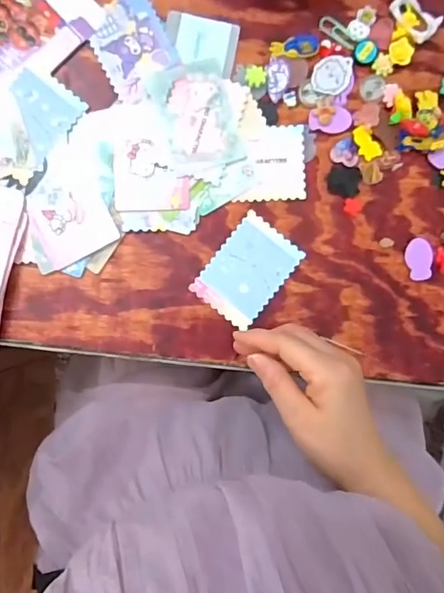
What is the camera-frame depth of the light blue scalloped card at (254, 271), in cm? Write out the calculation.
Edges: (281, 234), (218, 313)
Physical size parallel to the image plane ≈ 8.9 cm
Apparent size = √((281 - 218)² + (313 - 234)²) = 101 px
Focal length ≈ 470 px
Distance from the camera = focal length · physical size / apparent size = 470 · 8.9 / 101 = 41.4 cm
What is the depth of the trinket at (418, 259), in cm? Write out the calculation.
Edges: (418, 236), (418, 282)
Physical size parallel to the image plane ≈ 3.9 cm
Apparent size = 282 - 236 = 46 px
Distance from the camera = focal length · physical size / apparent size = 470 · 3.9 / 46 = 39.8 cm
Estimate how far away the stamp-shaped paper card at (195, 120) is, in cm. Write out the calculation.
Edges: (178, 63), (223, 167)
Physical size parallel to the image plane ≈ 9.5 cm
Apparent size = √((223 - 178)² + (167 - 63)²) = 113 px
Distance from the camera = focal length · physical size / apparent size = 470 · 9.5 / 113 = 39.5 cm
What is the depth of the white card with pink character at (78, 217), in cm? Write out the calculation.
Edges: (46, 174), (87, 257)
Physical size parallel to the image plane ≈ 7.9 cm
Apparent size = √((87 - 46)² + (257 - 174)²) = 93 px
Distance from the camera = focal length · physical size / apparent size = 470 · 7.9 / 93 = 39.9 cm
